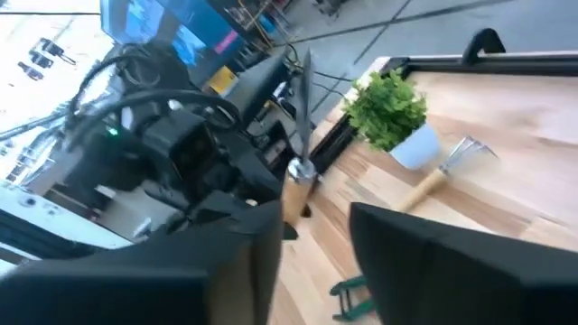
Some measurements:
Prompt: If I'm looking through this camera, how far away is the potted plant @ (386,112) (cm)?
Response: 39.5 centimeters

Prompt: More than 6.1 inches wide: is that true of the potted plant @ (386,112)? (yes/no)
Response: No

